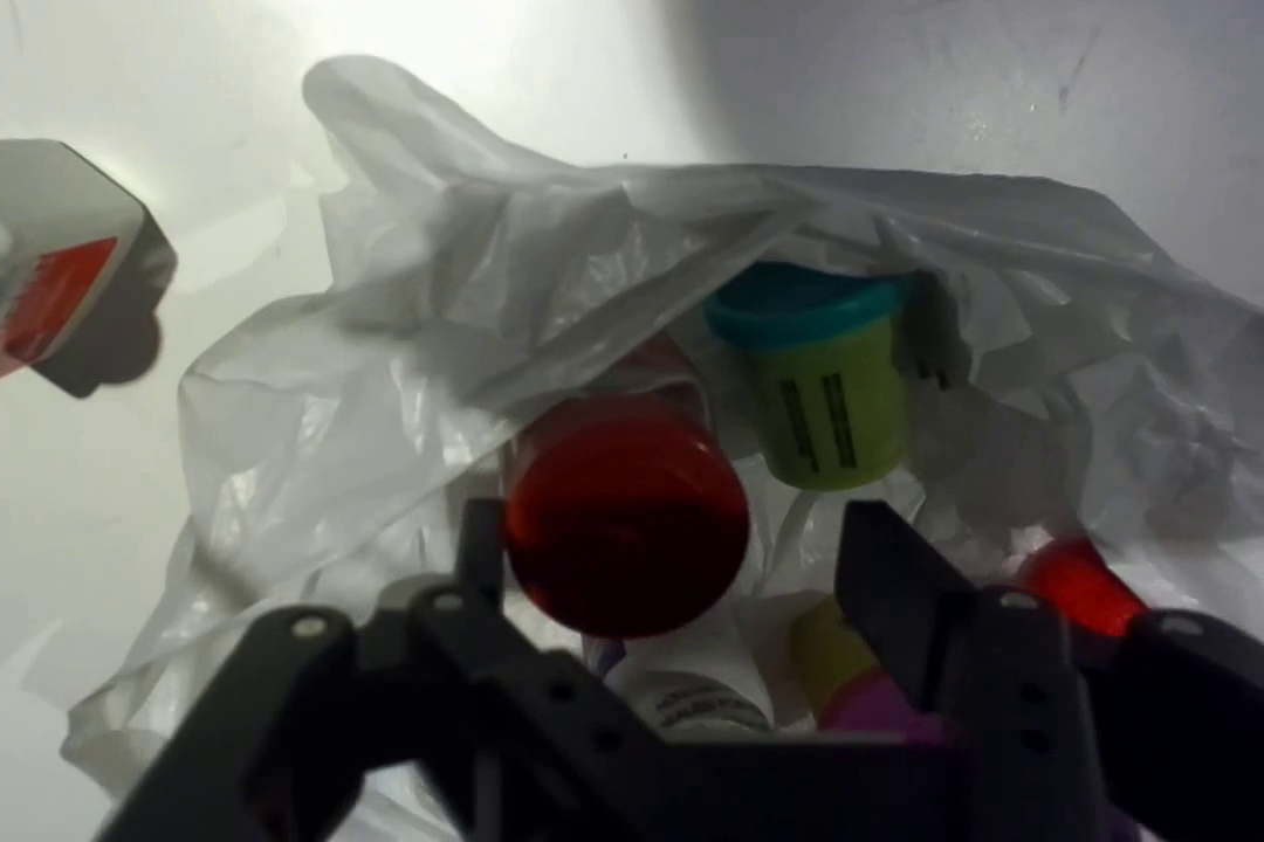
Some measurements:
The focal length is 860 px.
In this image, the depth of the teal lid is roughly 20.0 centimetres.
The depth of the red-lidded jar is 14.6 centimetres.
The span of the red-lidded jar from edge to edge is 4.2 centimetres.
